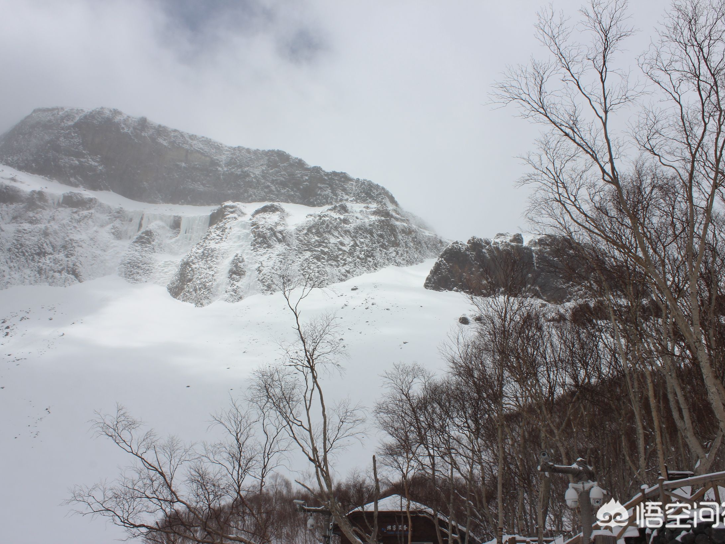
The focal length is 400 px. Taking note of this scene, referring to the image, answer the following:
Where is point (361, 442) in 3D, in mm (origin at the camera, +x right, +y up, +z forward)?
(-65, -10409, 24691)

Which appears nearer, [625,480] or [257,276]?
[625,480]

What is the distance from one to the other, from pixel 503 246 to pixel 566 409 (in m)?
42.0

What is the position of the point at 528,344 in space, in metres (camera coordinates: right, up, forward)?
(4.33, -1.89, 10.60)

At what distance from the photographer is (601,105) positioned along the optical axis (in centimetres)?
667

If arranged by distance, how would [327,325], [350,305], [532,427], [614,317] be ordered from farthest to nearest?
[350,305] > [532,427] > [327,325] > [614,317]

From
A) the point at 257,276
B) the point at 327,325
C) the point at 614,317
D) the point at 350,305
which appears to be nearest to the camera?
the point at 614,317

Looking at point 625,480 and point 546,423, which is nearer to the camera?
point 546,423

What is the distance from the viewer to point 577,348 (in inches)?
553

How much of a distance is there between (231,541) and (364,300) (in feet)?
112

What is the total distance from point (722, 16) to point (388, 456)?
56.6 ft

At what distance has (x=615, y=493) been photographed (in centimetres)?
1831

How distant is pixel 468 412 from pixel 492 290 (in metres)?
7.38

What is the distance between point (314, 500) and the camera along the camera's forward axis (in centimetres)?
1719

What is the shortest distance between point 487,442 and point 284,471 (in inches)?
765

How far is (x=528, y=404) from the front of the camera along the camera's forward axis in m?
12.9

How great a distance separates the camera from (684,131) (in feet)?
20.6

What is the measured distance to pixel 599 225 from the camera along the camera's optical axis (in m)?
6.67

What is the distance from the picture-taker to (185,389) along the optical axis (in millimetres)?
31578

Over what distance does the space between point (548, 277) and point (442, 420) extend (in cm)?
3402

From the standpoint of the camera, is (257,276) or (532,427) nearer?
(532,427)

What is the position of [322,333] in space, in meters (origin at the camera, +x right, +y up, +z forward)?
(-1.10, -1.67, 10.91)

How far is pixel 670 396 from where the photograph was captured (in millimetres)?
9762
